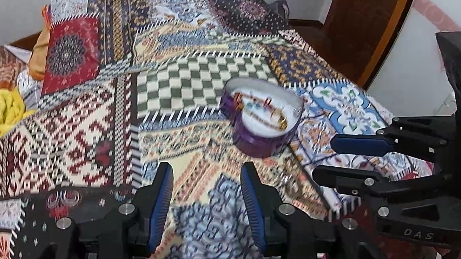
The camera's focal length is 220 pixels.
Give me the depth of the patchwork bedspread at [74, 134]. 0.218 m
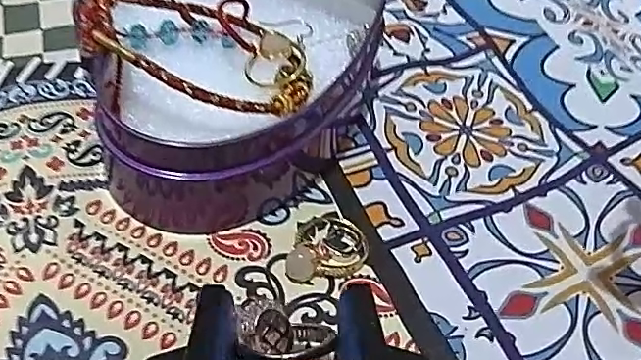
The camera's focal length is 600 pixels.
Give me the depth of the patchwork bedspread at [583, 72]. 0.212 m
